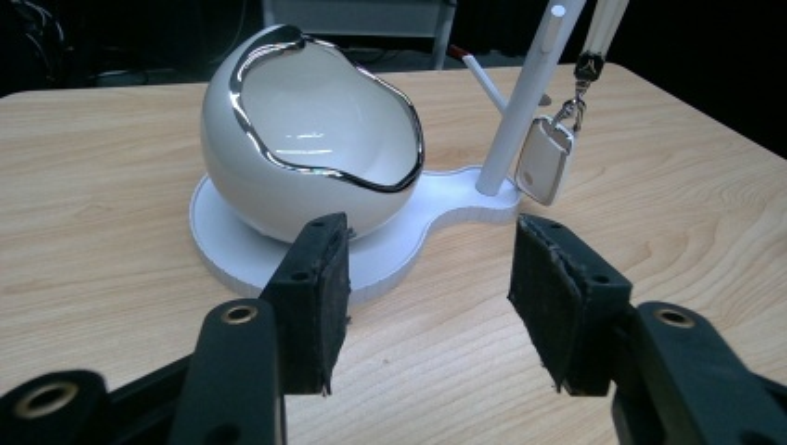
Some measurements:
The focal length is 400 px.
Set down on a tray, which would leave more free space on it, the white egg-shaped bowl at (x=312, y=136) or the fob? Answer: the fob
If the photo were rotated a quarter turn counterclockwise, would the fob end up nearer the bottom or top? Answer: top
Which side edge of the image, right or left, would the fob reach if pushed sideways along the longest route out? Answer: left
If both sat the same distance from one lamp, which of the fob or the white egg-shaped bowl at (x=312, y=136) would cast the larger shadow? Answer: the white egg-shaped bowl
